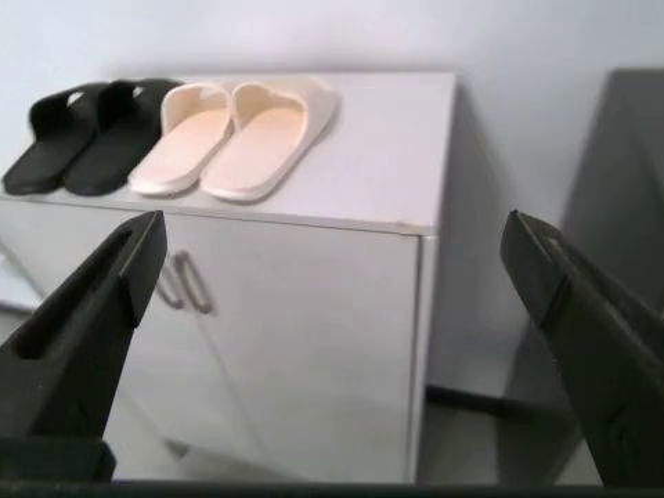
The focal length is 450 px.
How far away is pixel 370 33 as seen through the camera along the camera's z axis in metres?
0.623

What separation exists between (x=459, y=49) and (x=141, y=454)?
3.688ft

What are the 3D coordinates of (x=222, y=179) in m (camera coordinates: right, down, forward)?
(-0.113, -0.072, 0.457)

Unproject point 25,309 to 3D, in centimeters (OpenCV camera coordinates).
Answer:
(-94.3, 18.6, 132.7)

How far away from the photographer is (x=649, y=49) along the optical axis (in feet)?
1.896

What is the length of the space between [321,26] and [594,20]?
1.131ft

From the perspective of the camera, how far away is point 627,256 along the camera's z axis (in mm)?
494

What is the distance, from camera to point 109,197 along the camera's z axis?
49.9 cm

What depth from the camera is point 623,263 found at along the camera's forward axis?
0.499 m

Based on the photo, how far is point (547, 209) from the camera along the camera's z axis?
75.6 centimetres

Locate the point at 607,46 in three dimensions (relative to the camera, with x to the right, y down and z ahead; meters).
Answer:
(0.349, -0.258, 0.587)

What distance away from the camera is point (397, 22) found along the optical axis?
2.003ft

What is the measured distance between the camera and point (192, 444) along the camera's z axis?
3.629 ft

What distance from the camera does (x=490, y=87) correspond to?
646 mm
